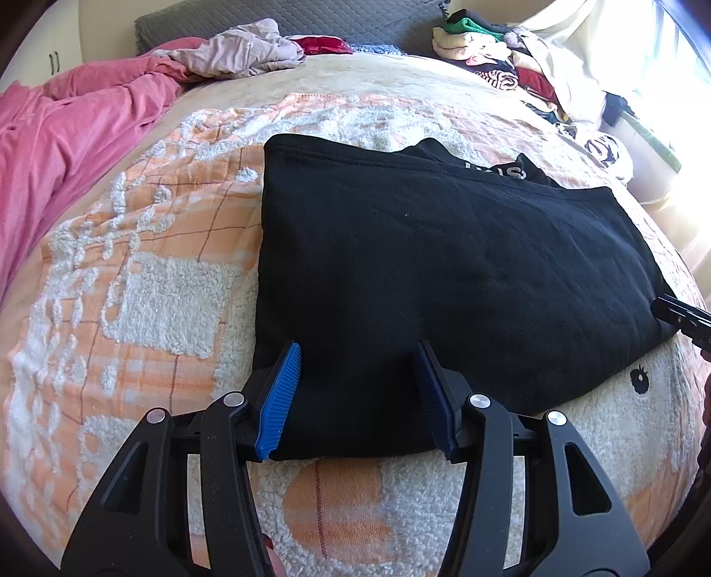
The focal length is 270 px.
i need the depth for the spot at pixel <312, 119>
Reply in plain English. In camera coordinates, the spot at pixel <312, 119> has a depth of 0.323 meters.
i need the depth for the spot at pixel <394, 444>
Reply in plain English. In camera coordinates, the spot at pixel <394, 444> has a depth of 0.101 meters.
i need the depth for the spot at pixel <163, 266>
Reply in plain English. In camera coordinates, the spot at pixel <163, 266> has a depth of 0.160 meters.
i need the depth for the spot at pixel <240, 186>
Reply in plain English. In camera coordinates, the spot at pixel <240, 186> has a depth of 0.218 meters.
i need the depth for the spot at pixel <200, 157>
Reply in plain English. In camera coordinates, the spot at pixel <200, 157> has a depth of 0.252 meters.
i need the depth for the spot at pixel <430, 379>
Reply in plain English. In camera coordinates, the spot at pixel <430, 379> has a depth of 0.090 meters.
